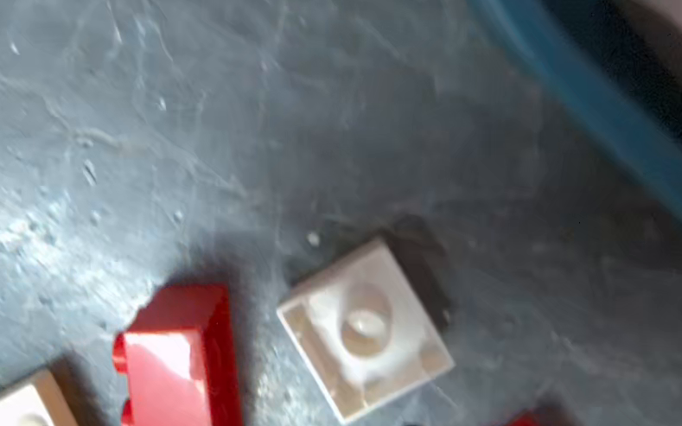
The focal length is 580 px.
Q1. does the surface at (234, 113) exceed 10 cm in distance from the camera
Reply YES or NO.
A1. YES.

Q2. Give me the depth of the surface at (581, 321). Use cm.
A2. 16.6

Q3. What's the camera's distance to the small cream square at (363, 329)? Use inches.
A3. 6.0

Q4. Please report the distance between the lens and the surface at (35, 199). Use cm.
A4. 15.8

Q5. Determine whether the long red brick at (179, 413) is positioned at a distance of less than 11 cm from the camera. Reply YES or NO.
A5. NO.

